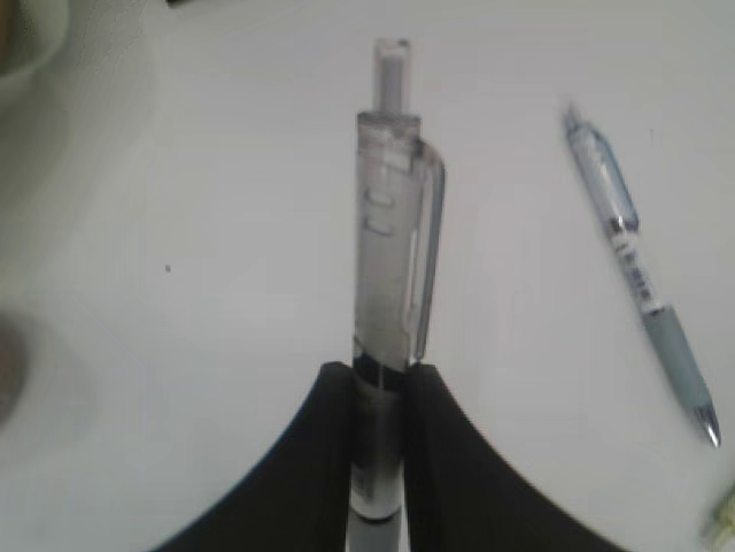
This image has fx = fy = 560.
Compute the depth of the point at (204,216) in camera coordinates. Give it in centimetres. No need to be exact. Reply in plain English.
About 24 cm from the camera.

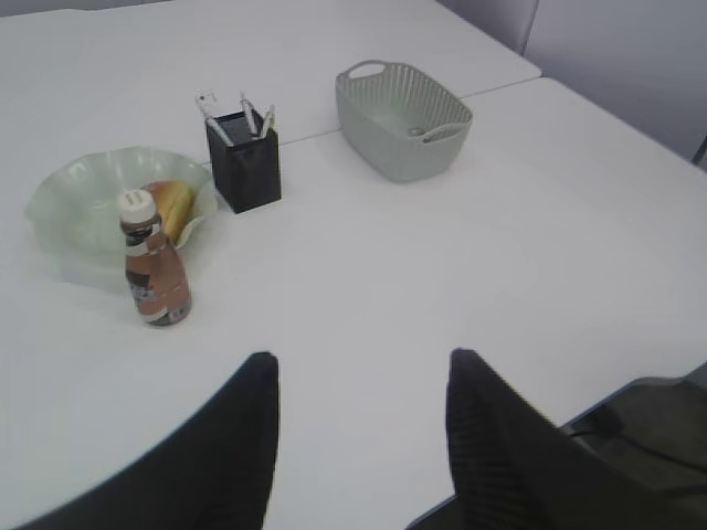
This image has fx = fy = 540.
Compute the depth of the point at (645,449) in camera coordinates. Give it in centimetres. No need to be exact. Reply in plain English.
About 138 cm from the camera.

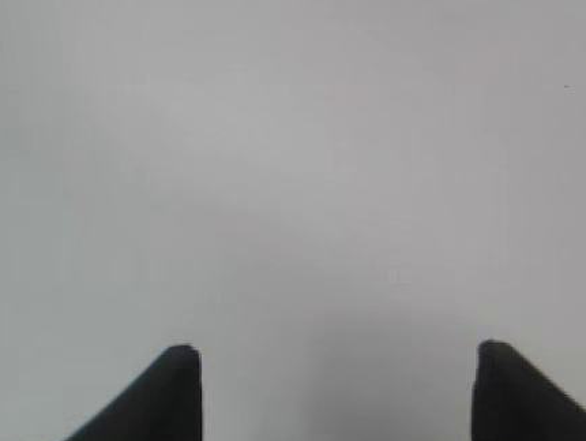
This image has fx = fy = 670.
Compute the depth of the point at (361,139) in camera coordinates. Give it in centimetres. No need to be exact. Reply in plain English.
About 35 cm from the camera.

